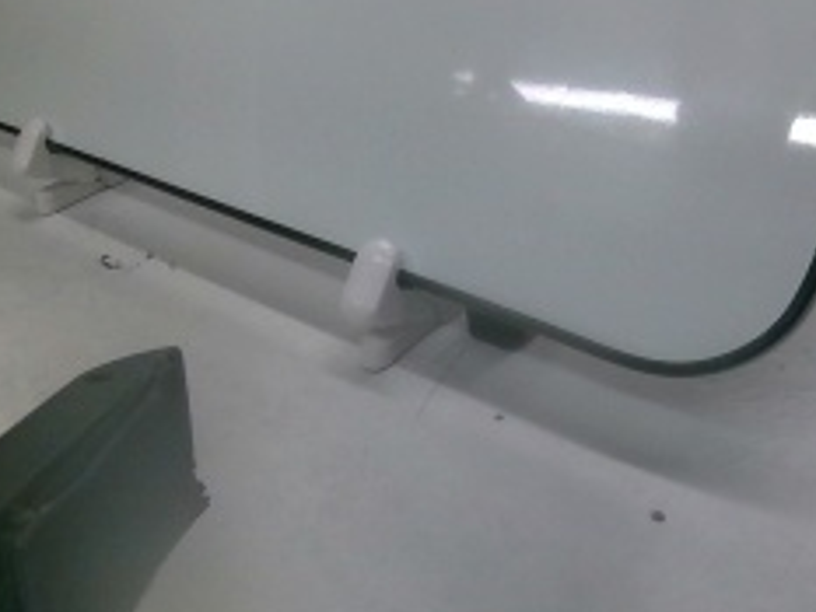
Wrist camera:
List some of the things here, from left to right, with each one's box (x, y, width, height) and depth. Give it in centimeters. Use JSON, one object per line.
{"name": "white plastic stand", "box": [14, 119, 112, 98], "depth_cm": 29.2}
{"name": "white plastic stand", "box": [343, 238, 102, 136], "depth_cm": 20.3}

